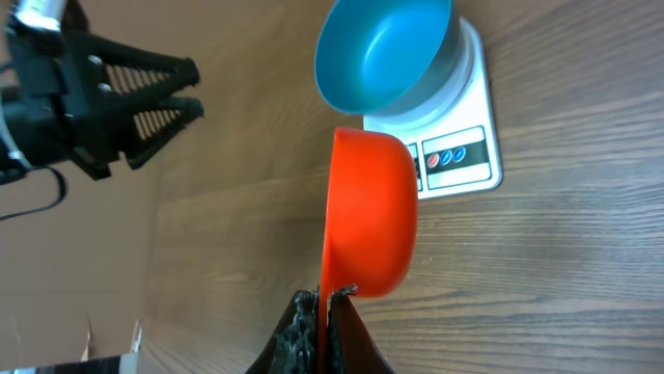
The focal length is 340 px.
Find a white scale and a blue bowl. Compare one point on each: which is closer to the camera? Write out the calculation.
White scale: pixel (446, 130), depth ≈ 35.7 cm
Blue bowl: pixel (388, 42), depth ≈ 40.5 cm
Comparison: 35.7 < 40.5
Closer: white scale
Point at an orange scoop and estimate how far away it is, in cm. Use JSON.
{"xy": [371, 193], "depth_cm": 9.9}
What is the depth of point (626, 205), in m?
0.27
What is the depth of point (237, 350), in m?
0.56
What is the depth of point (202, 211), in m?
0.73
